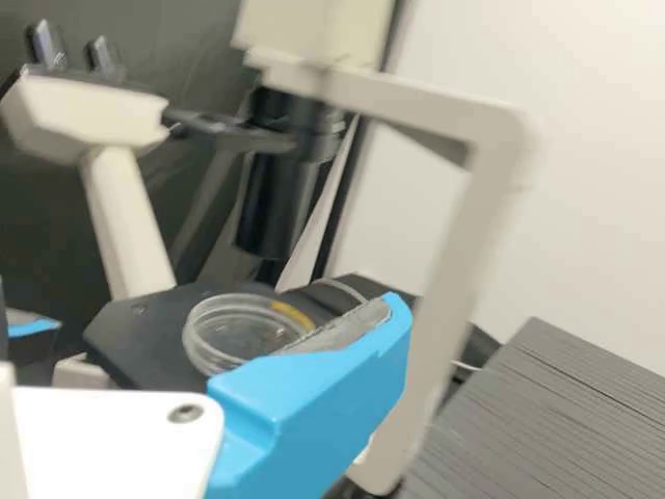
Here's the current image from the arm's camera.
<question>What's the camera's distance to pixel (490, 171)? Tell me briefly.</question>
<answer>I'd estimate 0.221 metres.</answer>
<question>Please report the distance between the lens and pixel (382, 278). Tell me briefly.</question>
<answer>That's 1.214 metres.</answer>
<question>depth of pixel (426, 378)
Tell me briefly.</question>
<answer>It's about 0.259 metres away.</answer>
<question>Camera distance of pixel (505, 134)? Tell me briefly.</question>
<answer>About 0.216 metres from the camera.</answer>
<question>Looking at this photo, what's the depth of pixel (627, 211)? Tell me briefly.</question>
<answer>Estimated at 0.881 metres.</answer>
<question>Do you think pixel (595, 41) or pixel (485, 137) is closer to the camera? Tell me briefly.</question>
<answer>The closer one is pixel (485, 137).</answer>
<question>How far does pixel (505, 134) sit from pixel (485, 137)? Tell me briefly.</question>
<answer>approx 0.009 metres</answer>
<question>Please estimate how far pixel (382, 278) lies from pixel (490, 171). Tell me briefly.</question>
<answer>About 1.001 metres apart.</answer>
